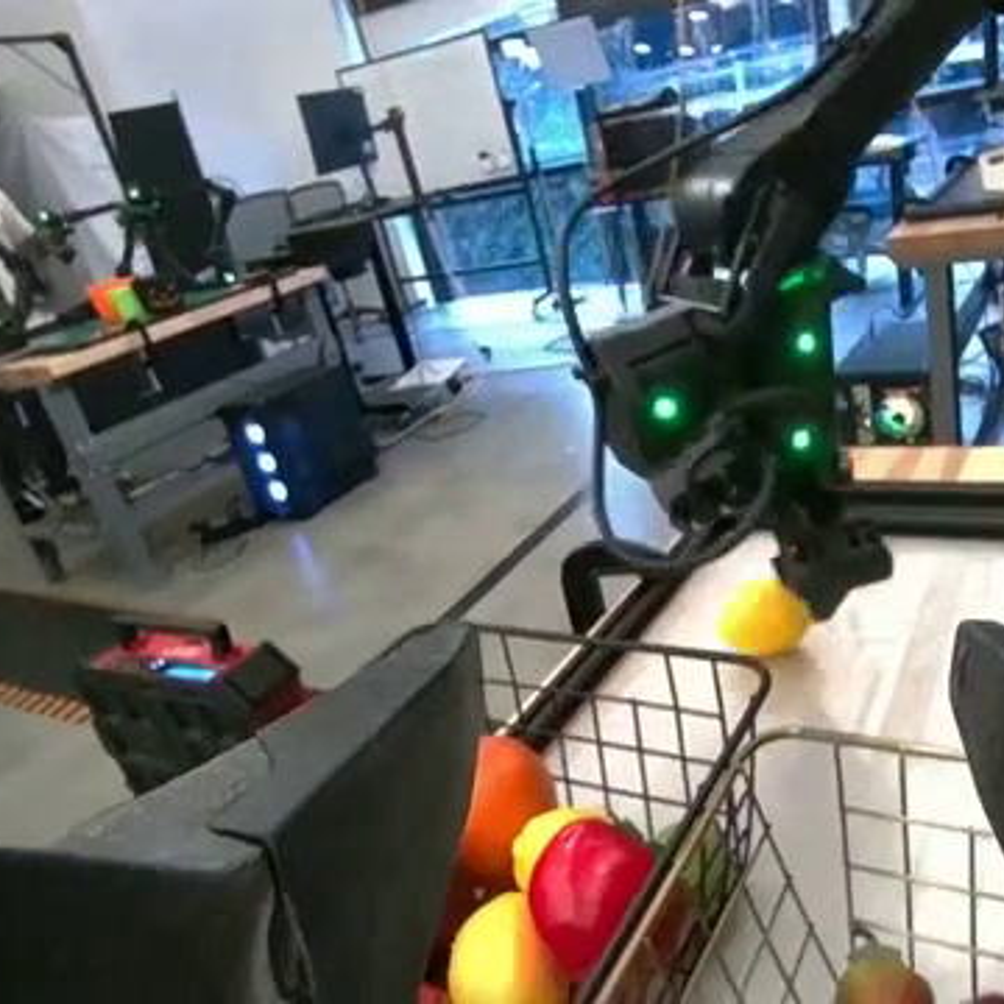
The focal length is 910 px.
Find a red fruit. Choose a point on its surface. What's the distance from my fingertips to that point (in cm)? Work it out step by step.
Where the fingertips would meet: at (717, 668), depth ≈ 11.0 cm
Red fruit: at (598, 863), depth ≈ 38.3 cm
Ahead = object depth - fingertip depth = 38.3 - 11.0 = 27.3 cm
Right of the fingertips ≈ -2.5 cm
Down from the fingertips ≈ 13.1 cm
Total distance = sqrt(ahead^2 + right^2 + down^2) = sqrt(27.3^2 + (-2.5)^2 + 13.1^2) = 30.4 cm
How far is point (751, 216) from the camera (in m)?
0.45
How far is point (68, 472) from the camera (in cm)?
336.3
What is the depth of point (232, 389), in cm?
349.8
